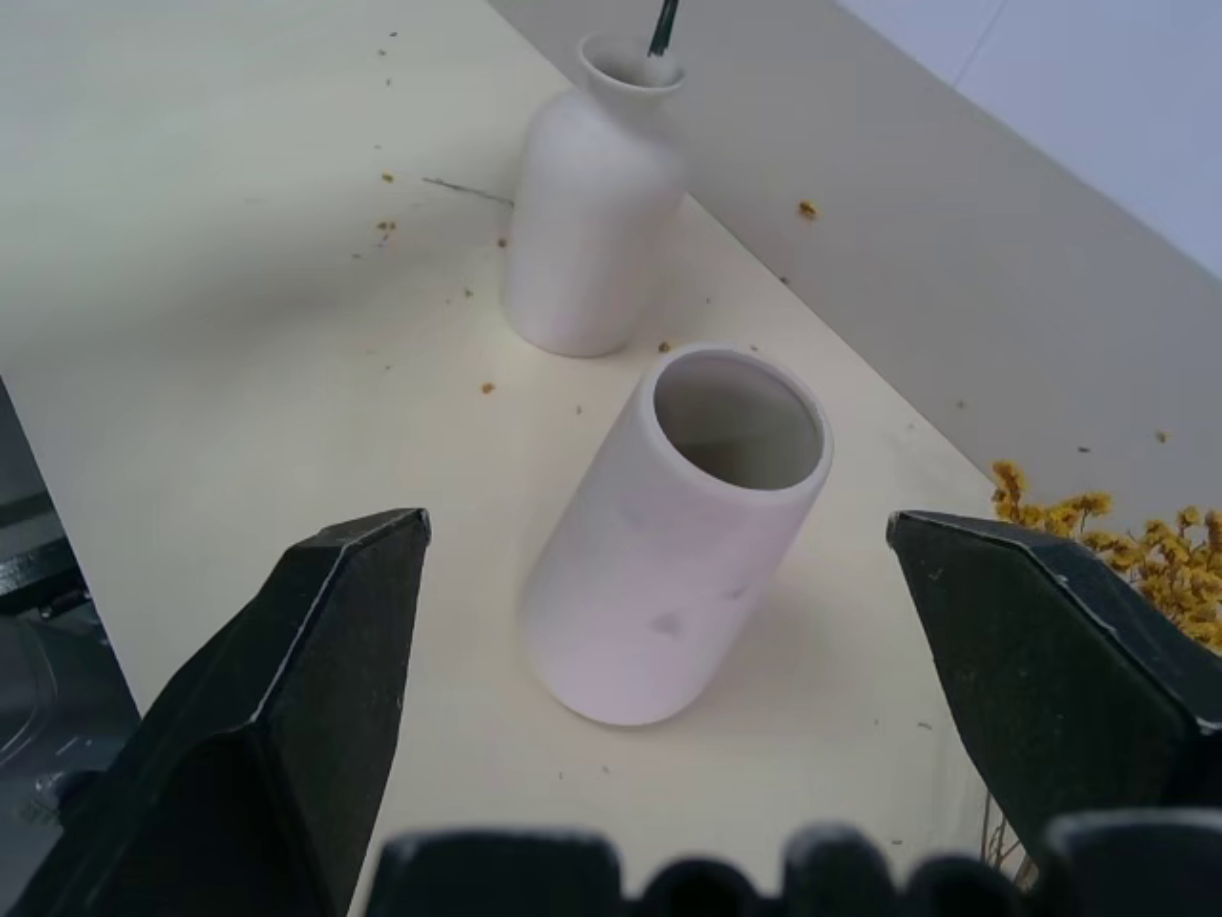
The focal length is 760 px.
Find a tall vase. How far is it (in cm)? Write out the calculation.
Location: (604, 172)
Endpoints: (572, 354), (627, 38)
Size in pixels = √((627 − 572)² + (354 − 38)²) = 321 px
True size ≈ 14.6 cm
Distance = focal length × true size / size in pixels = 760 × 14.6 / 321 = 34.6 cm
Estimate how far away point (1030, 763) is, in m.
0.075
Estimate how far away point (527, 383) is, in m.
0.378
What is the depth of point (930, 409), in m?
0.445
